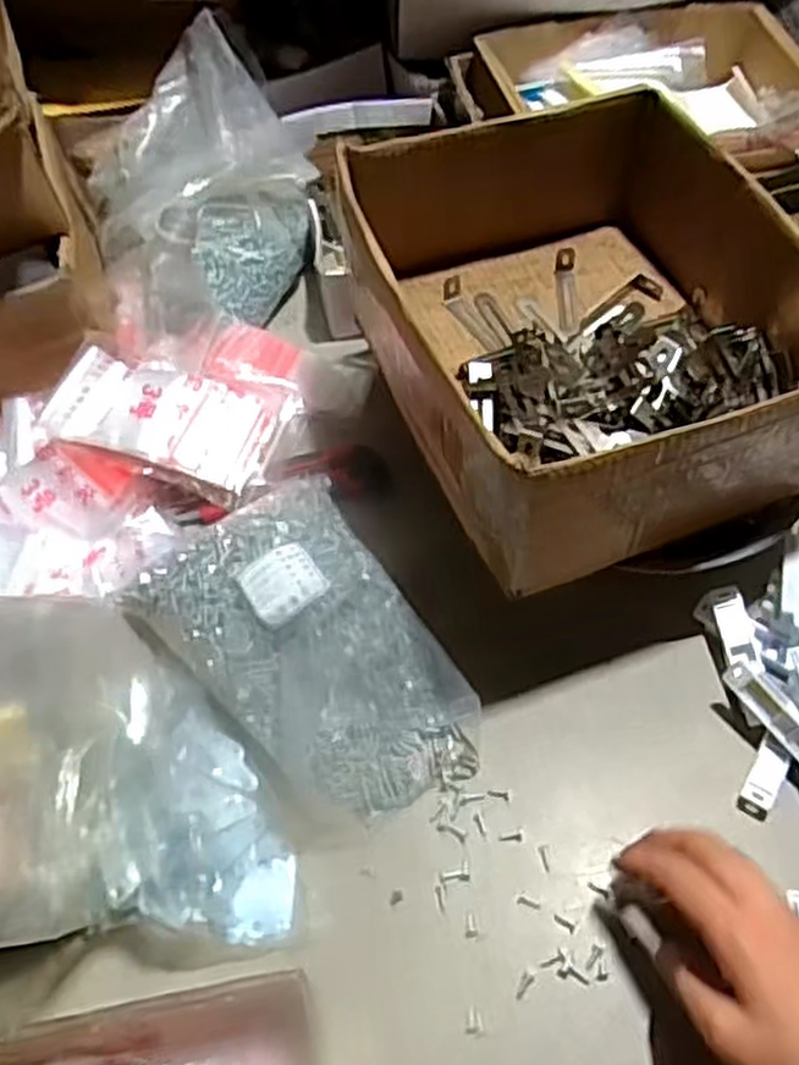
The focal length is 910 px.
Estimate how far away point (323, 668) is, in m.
0.525
